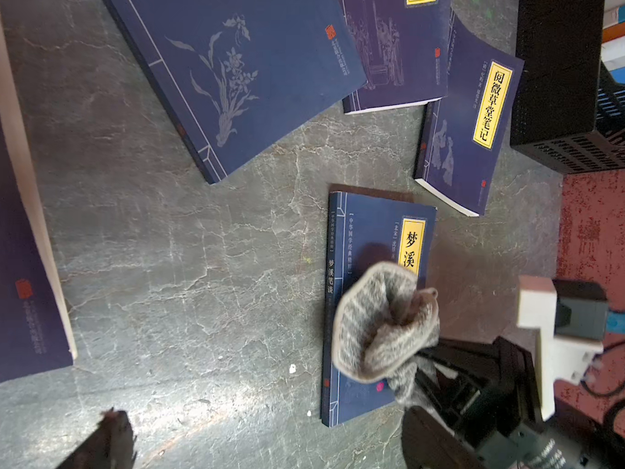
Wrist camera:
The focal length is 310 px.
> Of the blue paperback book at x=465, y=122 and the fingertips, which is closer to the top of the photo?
the blue paperback book at x=465, y=122
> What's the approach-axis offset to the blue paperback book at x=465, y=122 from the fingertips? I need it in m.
0.325 metres
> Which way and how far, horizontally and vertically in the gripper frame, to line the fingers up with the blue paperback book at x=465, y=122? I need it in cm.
23.3 centimetres to the right; 4.9 centimetres up
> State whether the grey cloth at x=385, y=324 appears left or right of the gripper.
right
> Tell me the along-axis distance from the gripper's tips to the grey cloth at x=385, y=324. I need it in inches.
5.6 inches
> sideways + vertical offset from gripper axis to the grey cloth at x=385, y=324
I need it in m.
0.099 metres to the right; 0.081 metres down
